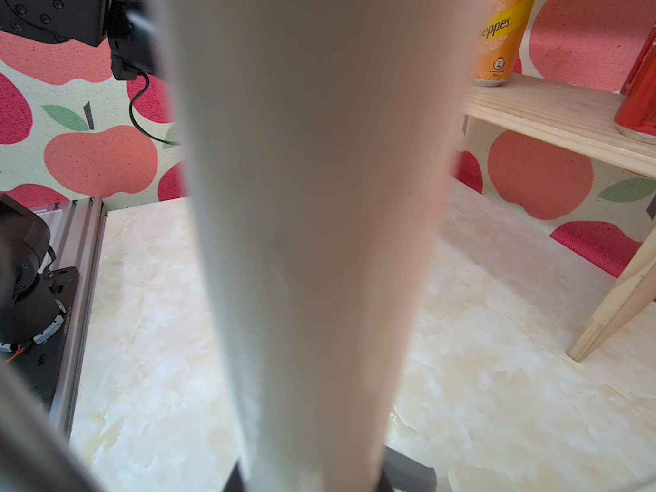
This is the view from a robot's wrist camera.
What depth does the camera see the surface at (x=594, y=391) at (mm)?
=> 363 millimeters
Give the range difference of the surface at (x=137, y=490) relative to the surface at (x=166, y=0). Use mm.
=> 218 millimeters
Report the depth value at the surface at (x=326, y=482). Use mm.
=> 67 millimeters
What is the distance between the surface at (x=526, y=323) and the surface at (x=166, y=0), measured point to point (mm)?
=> 487 millimeters
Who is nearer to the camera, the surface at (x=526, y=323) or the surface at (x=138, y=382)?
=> The surface at (x=138, y=382)
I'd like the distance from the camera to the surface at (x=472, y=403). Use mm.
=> 342 millimeters
